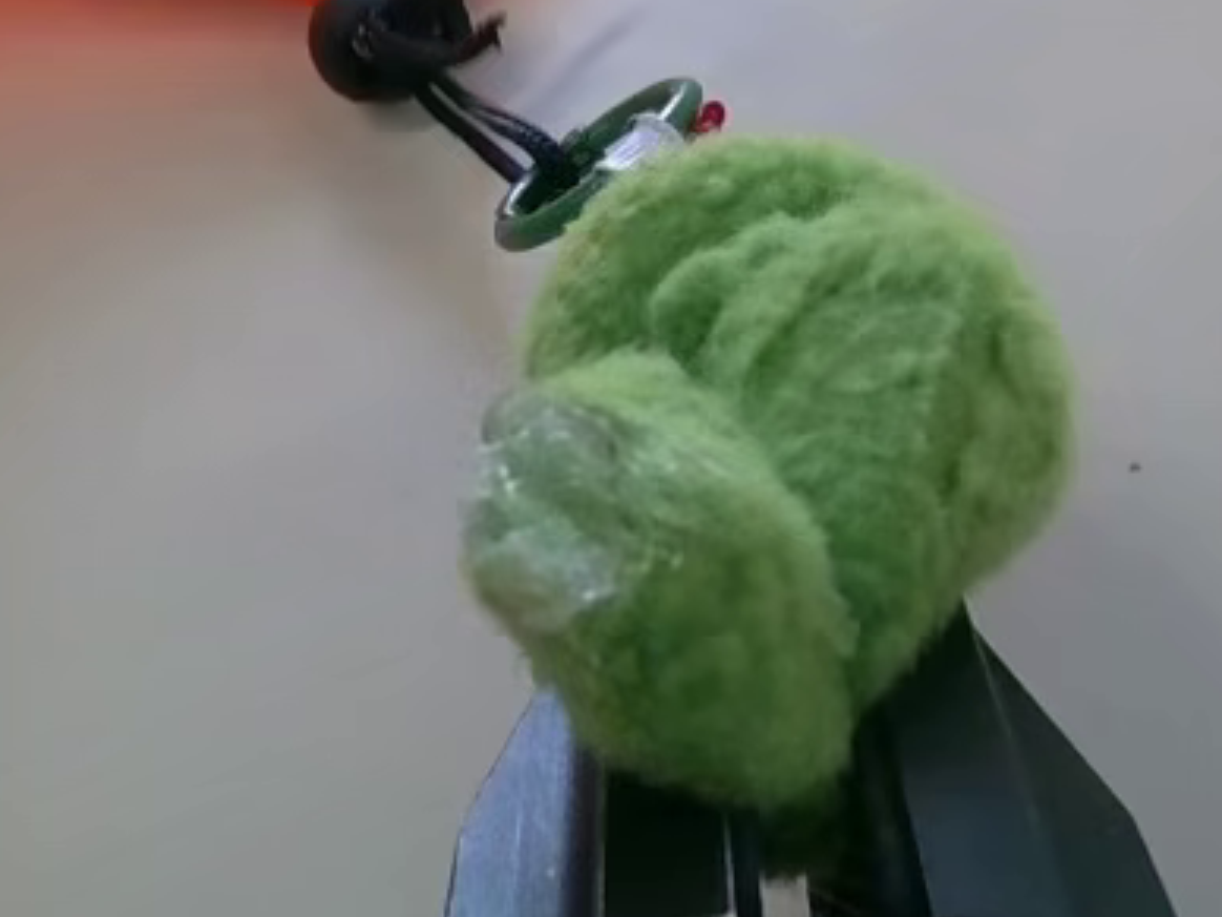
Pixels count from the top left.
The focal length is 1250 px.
Q: I'm curious how wide the fuzzy green ball is. In cm, please. Number only.
A: 3.3
Q: Give the depth of the fuzzy green ball relative to the camera. In cm, please. Number only.
A: 6.6
